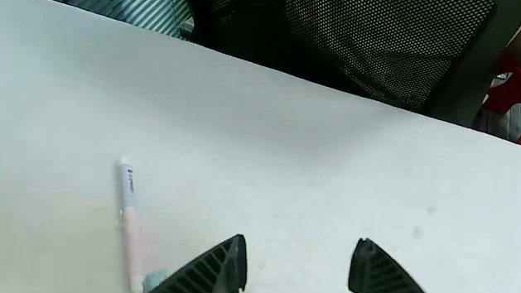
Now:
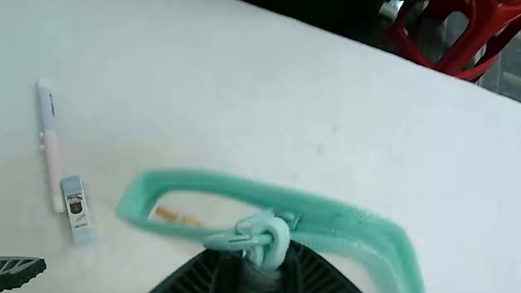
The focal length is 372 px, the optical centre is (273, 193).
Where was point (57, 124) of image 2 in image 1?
[137, 200]
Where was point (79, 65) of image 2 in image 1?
[161, 141]
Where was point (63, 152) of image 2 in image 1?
[141, 229]
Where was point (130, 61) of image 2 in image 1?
[211, 135]
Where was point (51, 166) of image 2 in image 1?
[128, 245]
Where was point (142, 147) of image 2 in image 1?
[223, 222]
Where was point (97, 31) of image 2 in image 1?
[179, 108]
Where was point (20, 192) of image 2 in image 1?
[94, 273]
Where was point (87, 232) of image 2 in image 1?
out of view
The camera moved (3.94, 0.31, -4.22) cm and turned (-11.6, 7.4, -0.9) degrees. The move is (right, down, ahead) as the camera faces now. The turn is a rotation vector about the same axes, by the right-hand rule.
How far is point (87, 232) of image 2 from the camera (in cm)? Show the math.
In image 1: out of view, so can't triangulate
Depth ≈ 32.8 cm
